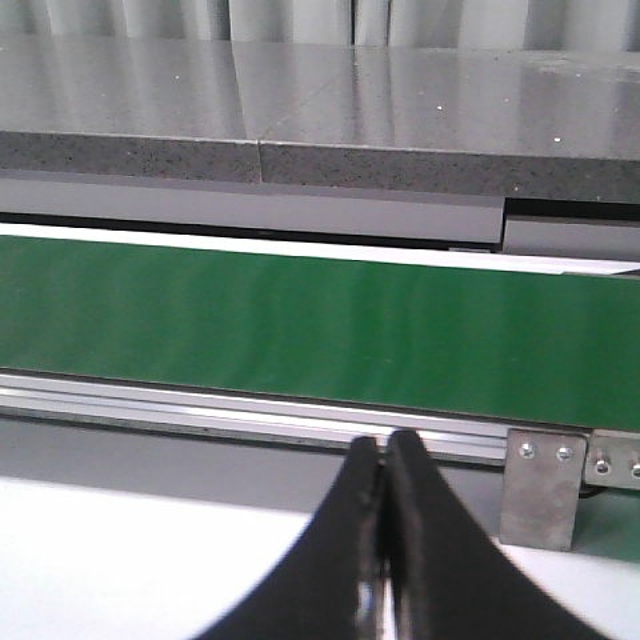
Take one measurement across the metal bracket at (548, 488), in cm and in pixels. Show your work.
Real size ~ 3.2 cm
Edges: (504, 484), (577, 491)
Size in the image = sqrt((577 - 504)**2 + (491 - 484)**2) = 73 px
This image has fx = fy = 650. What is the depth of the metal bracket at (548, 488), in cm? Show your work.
Depth = focal length * real size / size in the image = 650 * 3.2 / 73 = 28.5 cm
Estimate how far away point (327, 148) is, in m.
0.572
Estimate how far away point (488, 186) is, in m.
0.569
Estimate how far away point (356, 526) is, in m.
0.083
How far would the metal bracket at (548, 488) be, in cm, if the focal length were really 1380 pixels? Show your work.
Depth = focal length * real size / size in the image = 1380 * 3.2 / 73 = 60.5 cm
